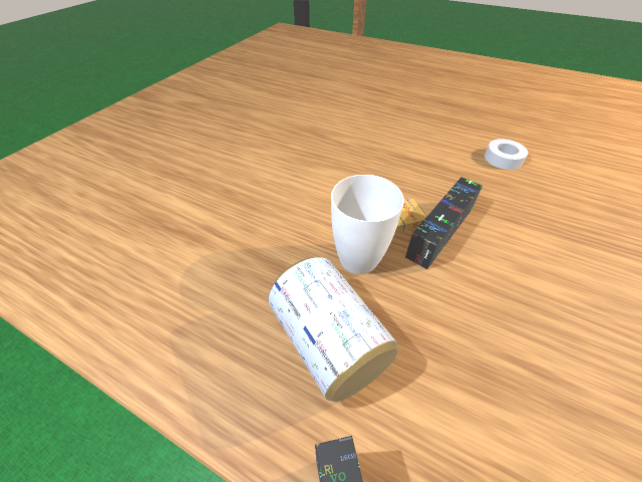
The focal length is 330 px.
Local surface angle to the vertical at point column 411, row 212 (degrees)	90
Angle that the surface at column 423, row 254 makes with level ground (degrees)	90
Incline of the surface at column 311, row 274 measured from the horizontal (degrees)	3
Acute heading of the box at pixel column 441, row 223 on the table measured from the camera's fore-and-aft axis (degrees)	39
